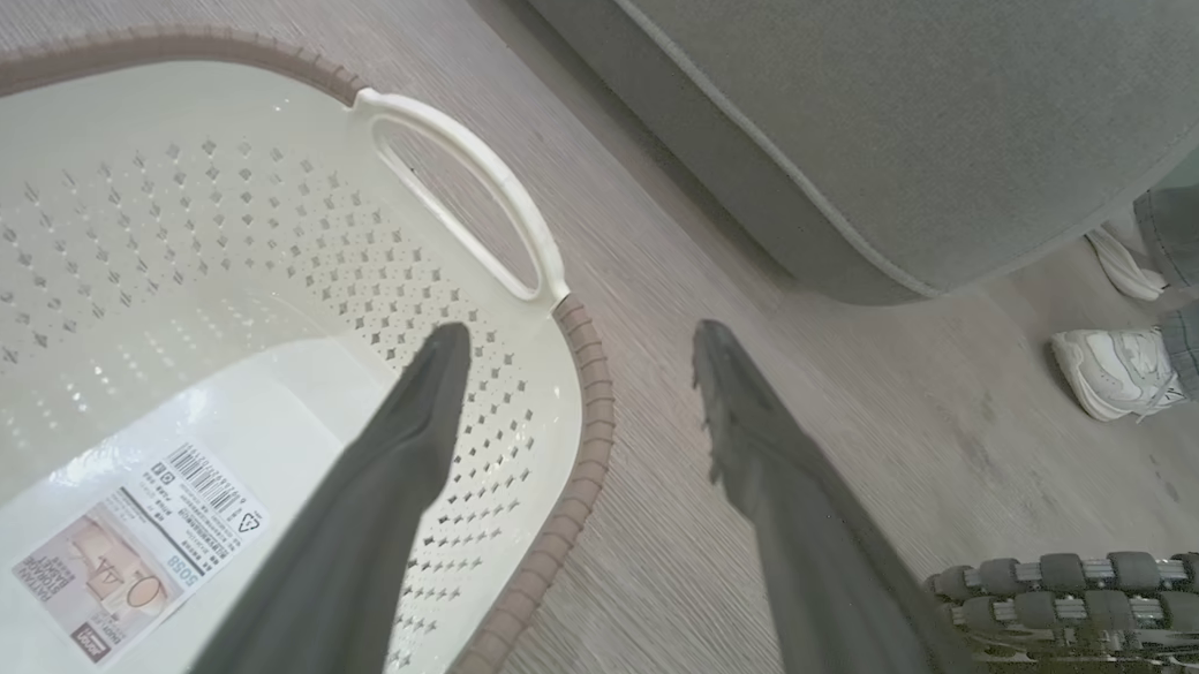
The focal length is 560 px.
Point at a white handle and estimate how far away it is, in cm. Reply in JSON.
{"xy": [378, 111], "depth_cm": 22.3}
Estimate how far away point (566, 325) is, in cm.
21.8
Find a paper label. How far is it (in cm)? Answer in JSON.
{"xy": [112, 574], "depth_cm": 22.6}
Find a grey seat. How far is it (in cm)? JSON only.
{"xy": [927, 55], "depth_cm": 32.4}
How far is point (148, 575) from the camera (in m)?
0.231
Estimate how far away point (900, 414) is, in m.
0.527
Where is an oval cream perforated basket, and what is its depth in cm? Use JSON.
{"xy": [168, 260], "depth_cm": 25.9}
